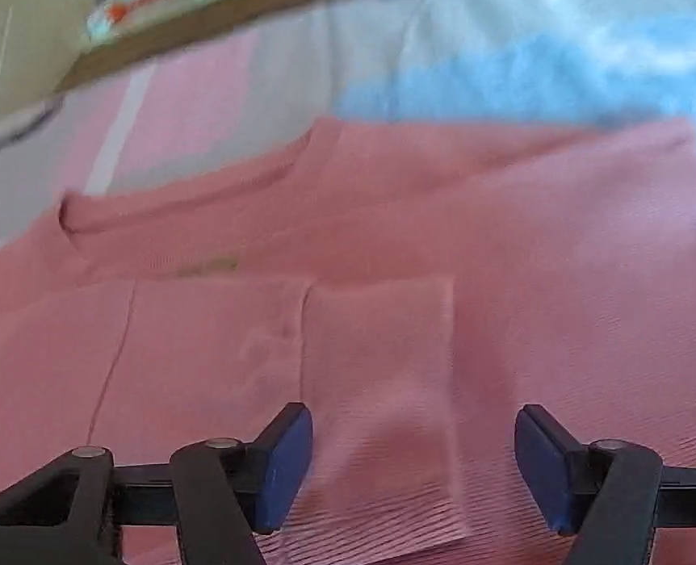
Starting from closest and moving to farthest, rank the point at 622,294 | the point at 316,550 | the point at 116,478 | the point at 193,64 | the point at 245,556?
the point at 245,556, the point at 116,478, the point at 316,550, the point at 622,294, the point at 193,64

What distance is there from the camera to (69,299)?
29.2cm

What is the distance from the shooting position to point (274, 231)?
0.274 meters

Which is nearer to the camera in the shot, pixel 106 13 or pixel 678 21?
pixel 678 21

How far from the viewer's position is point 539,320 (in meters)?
0.196

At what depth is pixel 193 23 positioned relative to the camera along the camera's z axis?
173.3cm

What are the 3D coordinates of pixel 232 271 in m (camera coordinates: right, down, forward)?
(-0.051, -0.005, 0.263)

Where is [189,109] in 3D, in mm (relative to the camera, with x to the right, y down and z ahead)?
(-114, -121, 405)

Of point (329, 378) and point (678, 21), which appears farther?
point (678, 21)

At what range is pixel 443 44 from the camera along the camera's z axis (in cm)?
35.2

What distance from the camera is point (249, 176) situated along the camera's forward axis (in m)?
0.316

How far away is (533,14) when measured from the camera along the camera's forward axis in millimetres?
348

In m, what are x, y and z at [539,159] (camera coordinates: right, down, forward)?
(0.082, -0.053, 0.247)

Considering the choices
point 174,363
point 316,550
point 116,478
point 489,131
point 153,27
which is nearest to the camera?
point 116,478

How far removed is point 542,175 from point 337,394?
12.5 centimetres

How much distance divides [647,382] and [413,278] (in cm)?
9.4

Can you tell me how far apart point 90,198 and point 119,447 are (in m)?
0.200

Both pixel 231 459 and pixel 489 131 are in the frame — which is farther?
pixel 489 131

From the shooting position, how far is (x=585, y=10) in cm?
33.7

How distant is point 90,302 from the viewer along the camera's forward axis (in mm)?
283

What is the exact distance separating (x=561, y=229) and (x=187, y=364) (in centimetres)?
15.5

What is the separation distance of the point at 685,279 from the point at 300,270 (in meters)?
0.150

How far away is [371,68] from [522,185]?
0.526 feet
